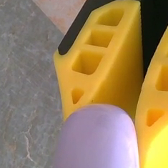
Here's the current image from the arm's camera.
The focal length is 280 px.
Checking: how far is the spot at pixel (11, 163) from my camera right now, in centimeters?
about 38 centimeters
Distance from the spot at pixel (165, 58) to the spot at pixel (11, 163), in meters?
about 0.33 meters
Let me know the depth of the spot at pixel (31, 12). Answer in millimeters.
about 631 millimeters
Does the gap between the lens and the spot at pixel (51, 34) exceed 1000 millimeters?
no
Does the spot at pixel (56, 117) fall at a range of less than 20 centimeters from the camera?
no
